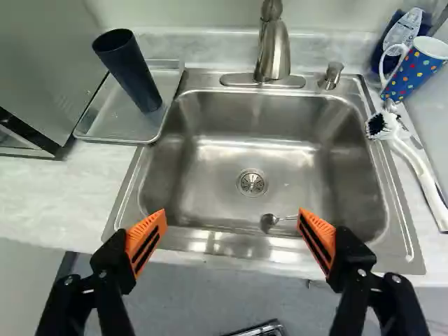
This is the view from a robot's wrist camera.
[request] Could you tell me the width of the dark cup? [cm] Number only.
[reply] 7.9
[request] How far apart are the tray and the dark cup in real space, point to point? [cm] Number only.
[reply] 15.9
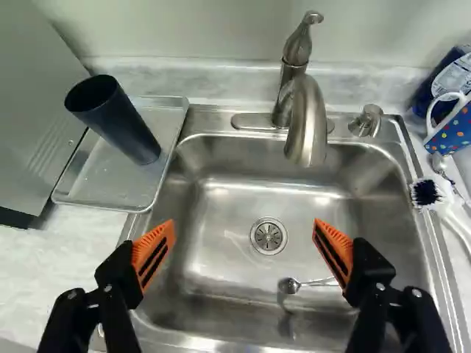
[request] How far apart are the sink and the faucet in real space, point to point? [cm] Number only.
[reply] 45.4
